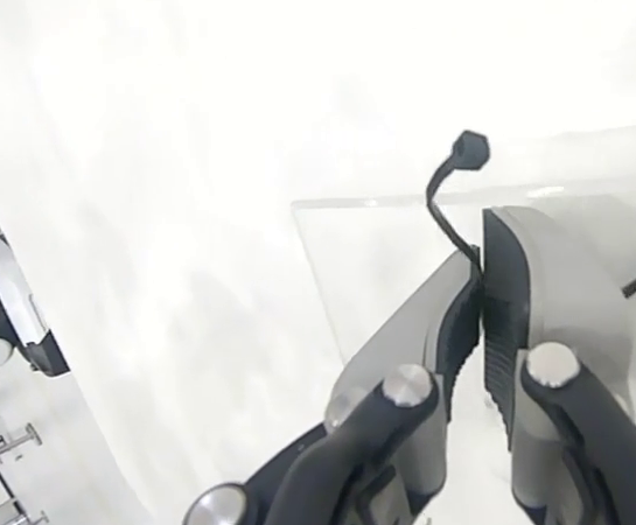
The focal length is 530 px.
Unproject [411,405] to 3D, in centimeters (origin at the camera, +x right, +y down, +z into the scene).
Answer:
(1.5, 2.2, 8.1)

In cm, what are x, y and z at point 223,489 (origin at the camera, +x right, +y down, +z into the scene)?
(-1.2, 3.2, 8.2)

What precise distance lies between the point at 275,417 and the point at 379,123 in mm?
179

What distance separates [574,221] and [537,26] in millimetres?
44

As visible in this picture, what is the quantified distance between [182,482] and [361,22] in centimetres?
40.4

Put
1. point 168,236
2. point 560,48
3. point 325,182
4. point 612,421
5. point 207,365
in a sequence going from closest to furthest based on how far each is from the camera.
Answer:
point 612,421
point 560,48
point 325,182
point 168,236
point 207,365

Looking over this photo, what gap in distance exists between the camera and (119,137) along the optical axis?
0.948 feet

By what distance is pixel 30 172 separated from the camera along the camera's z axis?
16.42 inches

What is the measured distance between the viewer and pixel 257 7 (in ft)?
0.56

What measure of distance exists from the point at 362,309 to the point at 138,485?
0.47m

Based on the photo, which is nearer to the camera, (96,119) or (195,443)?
(96,119)

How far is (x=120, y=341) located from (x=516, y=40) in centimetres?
37.6

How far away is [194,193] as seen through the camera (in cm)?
25.2

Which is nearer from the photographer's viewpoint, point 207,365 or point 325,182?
point 325,182

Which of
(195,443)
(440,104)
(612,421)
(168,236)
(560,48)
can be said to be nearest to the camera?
(612,421)

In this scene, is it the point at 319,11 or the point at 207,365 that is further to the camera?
the point at 207,365

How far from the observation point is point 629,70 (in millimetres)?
87

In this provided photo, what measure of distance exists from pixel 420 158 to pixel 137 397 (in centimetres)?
36.8

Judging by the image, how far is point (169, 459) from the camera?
451 millimetres

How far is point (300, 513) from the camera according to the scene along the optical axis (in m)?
0.07

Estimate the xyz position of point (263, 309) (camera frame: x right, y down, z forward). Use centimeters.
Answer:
(-2.0, 2.0, 24.6)

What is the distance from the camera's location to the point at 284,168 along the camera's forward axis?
19.3 cm

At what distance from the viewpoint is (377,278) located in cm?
17.5
